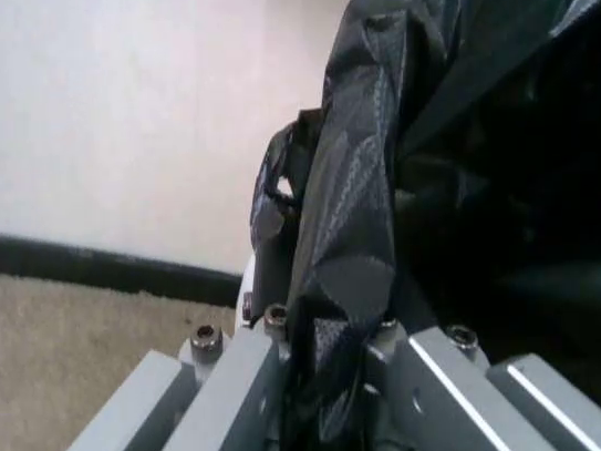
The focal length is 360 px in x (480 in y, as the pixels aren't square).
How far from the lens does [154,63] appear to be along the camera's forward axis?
389 mm

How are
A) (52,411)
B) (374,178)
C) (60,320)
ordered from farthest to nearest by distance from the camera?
1. (60,320)
2. (52,411)
3. (374,178)

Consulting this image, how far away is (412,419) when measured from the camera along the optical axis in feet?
0.278

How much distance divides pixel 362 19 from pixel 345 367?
7.6cm

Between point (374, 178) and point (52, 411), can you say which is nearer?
point (374, 178)

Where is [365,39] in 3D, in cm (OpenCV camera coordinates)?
(1.9, -4.1, 10.7)

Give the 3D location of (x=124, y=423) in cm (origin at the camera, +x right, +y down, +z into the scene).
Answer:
(-3.3, 2.8, 6.4)

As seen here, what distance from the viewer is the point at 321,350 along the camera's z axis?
0.090m

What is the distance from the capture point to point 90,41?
37.5 centimetres

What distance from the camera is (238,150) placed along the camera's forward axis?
0.440 m

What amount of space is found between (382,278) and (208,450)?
5.3 cm

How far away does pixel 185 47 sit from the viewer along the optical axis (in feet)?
1.258

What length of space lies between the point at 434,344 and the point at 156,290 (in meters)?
0.514

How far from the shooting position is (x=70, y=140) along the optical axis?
1.391 ft

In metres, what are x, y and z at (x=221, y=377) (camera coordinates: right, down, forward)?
(-0.016, 0.024, 0.074)

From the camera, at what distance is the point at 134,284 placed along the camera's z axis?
1.710 ft

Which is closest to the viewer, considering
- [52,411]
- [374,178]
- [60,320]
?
[374,178]

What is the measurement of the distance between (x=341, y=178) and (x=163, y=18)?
1.150 feet

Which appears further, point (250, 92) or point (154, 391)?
point (250, 92)

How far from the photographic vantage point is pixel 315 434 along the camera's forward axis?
0.093 metres

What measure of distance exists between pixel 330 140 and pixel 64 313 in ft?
1.721

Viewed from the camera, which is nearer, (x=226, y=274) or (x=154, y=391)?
(x=154, y=391)

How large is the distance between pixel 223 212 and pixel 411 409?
16.49 inches
